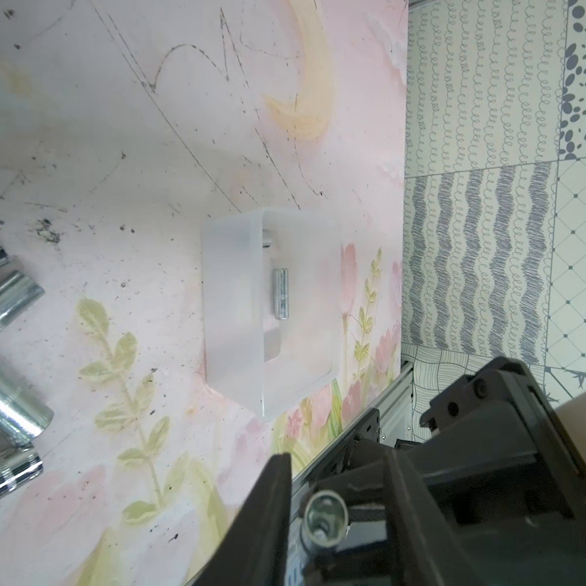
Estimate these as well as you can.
end effector tip to the socket at (325,516) distance:
1.2 centimeters.
